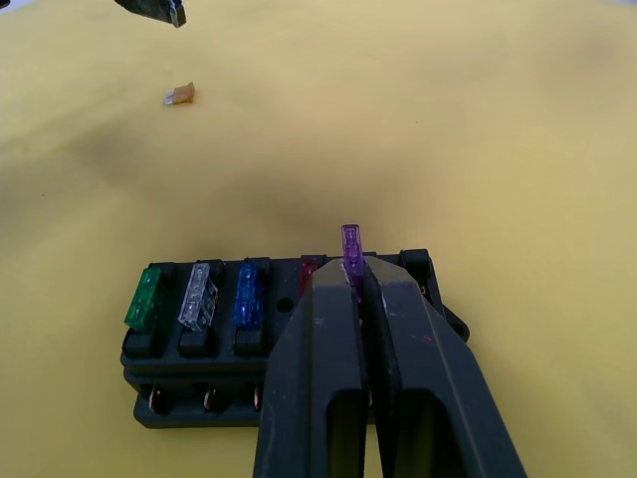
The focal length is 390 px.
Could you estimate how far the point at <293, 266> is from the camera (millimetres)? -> Roughly 138 mm
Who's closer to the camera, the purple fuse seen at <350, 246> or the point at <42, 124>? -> The purple fuse seen at <350, 246>
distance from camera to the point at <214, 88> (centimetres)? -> Roughly 25.9 cm
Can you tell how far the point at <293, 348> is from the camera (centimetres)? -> Roughly 6.5 cm
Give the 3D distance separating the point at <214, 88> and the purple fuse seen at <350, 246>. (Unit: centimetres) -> Roughly 20.2 cm
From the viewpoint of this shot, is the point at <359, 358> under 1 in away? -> No
